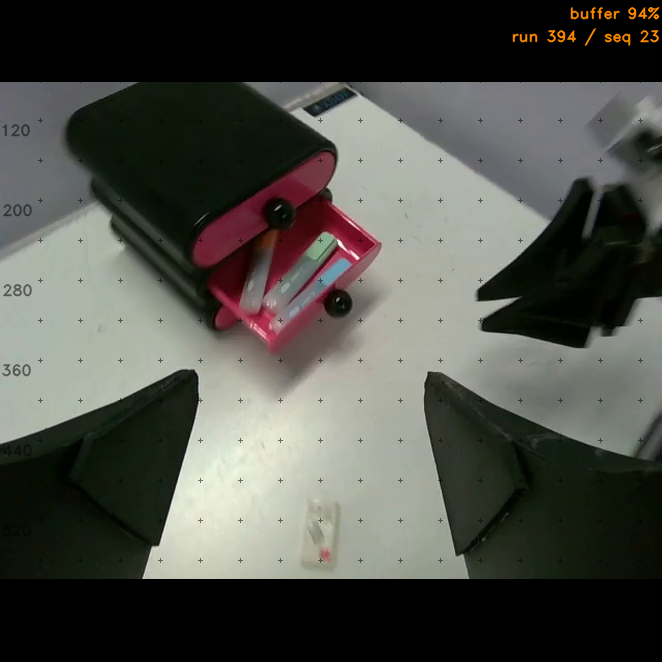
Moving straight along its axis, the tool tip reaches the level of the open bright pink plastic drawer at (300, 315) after 18.9 cm.
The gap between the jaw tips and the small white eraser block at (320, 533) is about 30.2 cm.
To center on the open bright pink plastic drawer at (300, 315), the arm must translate left.
